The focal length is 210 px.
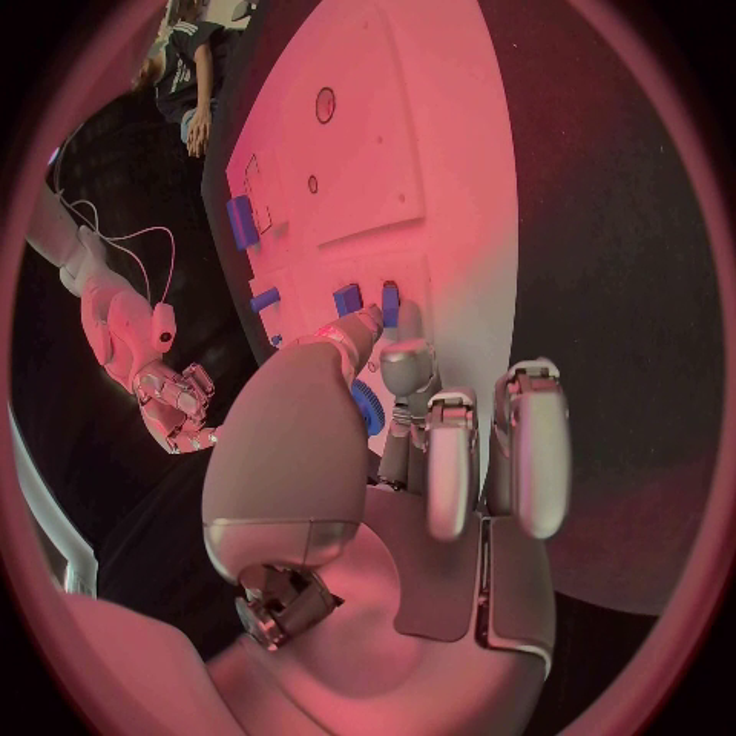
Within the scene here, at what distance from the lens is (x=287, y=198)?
0.576ft

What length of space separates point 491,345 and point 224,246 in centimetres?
58.8

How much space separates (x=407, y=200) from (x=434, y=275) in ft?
0.132

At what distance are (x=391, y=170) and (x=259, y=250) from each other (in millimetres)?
256

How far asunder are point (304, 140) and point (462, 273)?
0.490 ft

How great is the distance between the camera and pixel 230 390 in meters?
0.902

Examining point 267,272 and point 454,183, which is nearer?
point 454,183

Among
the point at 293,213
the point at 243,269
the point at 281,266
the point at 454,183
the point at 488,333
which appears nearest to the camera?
the point at 454,183

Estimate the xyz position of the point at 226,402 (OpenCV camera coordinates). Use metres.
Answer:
(-0.731, 0.132, 0.901)

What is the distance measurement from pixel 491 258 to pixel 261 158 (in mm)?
232

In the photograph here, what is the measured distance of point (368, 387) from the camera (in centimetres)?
22.9

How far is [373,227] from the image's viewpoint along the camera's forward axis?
12.6 cm

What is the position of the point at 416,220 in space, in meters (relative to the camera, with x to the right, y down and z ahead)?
(0.027, -0.072, 0.112)

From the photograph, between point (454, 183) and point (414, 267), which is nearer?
point (454, 183)

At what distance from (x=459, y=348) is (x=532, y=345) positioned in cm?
4.8

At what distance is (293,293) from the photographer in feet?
0.803

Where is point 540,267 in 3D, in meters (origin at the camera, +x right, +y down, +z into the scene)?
(0.085, -0.041, 0.080)

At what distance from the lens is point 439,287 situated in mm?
124

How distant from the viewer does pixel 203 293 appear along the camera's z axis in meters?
0.672

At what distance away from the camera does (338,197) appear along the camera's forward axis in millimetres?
132

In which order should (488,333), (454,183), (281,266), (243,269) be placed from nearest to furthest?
(454,183) → (488,333) → (281,266) → (243,269)

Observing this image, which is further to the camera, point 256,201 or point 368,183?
point 256,201

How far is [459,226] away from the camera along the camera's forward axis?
98 mm
